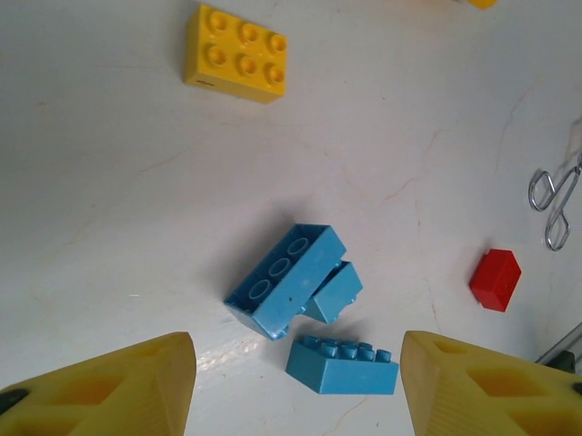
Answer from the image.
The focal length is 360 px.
<question>Viewed from the camera, which direction does the yellow lego near (237, 58) move if it trades places with the blue lego near (328, 365): left or right?</question>
<answer>right</answer>
<question>If a laser pointer's dot moved from the blue lego near (328, 365) to the yellow lego near (237, 58) on a screen displaying this picture, would it travel left or right?</question>
<answer>left</answer>
